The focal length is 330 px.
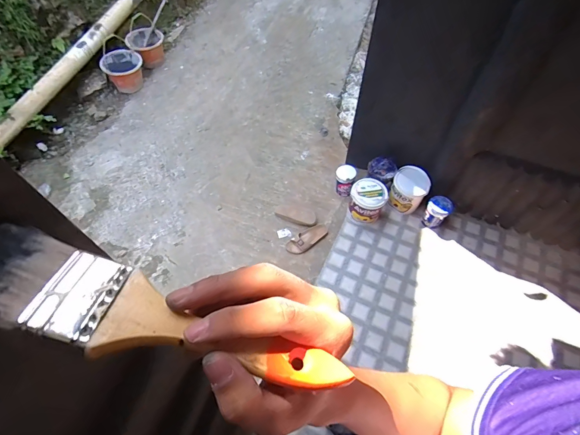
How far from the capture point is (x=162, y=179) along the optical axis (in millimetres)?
2101

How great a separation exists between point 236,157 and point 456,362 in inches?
65.99

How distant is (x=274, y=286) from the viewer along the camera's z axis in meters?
0.18

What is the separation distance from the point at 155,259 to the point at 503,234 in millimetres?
1953

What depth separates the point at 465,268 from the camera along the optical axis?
1811 mm

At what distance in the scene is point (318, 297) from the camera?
0.20 m

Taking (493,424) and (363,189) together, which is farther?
(363,189)

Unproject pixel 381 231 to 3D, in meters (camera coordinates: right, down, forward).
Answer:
(0.517, 0.078, 1.909)

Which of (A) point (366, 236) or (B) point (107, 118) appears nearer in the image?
(A) point (366, 236)

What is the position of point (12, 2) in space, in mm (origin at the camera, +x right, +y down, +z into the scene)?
(-1717, -1326, 2022)

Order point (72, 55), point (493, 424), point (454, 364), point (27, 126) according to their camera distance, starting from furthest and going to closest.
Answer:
point (72, 55)
point (27, 126)
point (454, 364)
point (493, 424)

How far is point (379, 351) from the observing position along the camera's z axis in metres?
1.56

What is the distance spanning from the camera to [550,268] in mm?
1832

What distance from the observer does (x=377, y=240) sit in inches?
73.22

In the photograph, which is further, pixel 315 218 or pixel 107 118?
pixel 107 118

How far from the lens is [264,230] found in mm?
1899

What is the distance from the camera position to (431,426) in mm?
342

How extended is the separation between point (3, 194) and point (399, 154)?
1896mm

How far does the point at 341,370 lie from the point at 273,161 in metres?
2.05

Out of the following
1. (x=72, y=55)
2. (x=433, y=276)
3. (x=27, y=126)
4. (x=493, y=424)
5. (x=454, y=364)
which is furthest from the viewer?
(x=72, y=55)

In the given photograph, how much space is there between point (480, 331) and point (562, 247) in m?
0.74

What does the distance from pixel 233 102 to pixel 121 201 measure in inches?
43.53

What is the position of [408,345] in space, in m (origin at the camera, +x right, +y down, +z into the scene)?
(0.550, 0.597, 1.577)
